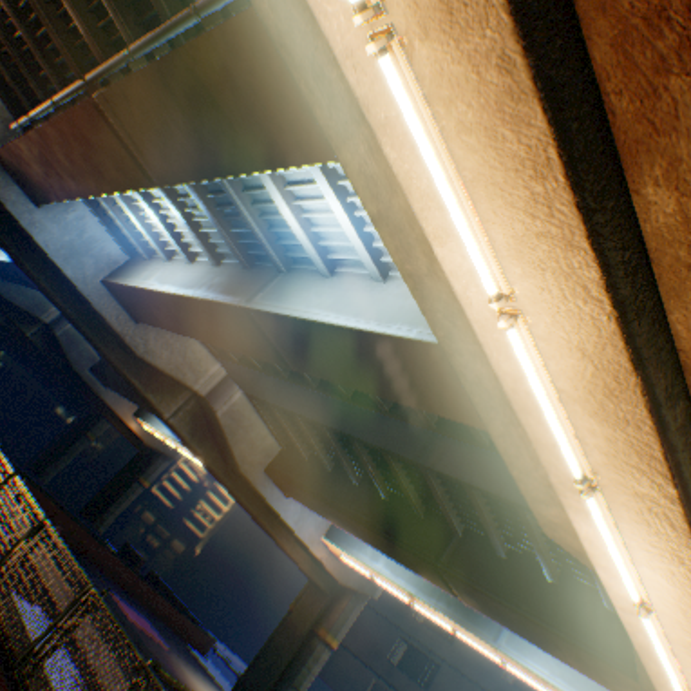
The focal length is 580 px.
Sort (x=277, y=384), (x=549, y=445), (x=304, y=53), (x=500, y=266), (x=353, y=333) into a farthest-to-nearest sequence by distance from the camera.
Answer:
(x=277, y=384) > (x=353, y=333) > (x=549, y=445) > (x=304, y=53) > (x=500, y=266)

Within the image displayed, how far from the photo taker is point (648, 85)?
3.35 m

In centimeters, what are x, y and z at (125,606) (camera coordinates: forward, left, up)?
(2801, 961, -1127)

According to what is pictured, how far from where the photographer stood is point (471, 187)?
4117 mm

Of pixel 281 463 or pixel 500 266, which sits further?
pixel 281 463

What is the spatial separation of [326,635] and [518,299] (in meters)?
31.6

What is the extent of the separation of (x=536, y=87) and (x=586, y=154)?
27.1 inches

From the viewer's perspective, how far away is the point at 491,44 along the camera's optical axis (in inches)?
124

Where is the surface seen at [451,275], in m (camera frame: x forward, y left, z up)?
(5.08, -0.95, 0.64)

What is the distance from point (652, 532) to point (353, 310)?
6457mm

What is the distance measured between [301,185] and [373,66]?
7.54 meters

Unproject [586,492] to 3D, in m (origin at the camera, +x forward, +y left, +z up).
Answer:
(6.11, -2.51, -1.48)

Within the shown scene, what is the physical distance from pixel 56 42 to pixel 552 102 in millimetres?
14122

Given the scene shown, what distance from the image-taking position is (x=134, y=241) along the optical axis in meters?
20.3

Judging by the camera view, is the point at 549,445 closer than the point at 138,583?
Yes

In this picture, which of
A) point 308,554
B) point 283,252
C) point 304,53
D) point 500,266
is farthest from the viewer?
point 308,554

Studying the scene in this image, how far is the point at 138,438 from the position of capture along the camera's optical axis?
2066 inches

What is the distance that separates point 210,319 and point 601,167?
13720 mm

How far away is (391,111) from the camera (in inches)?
160

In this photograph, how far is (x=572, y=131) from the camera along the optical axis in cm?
346

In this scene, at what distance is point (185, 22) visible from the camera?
8.11 metres

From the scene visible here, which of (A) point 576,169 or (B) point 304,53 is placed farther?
(B) point 304,53

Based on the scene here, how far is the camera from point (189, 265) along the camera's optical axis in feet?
59.7
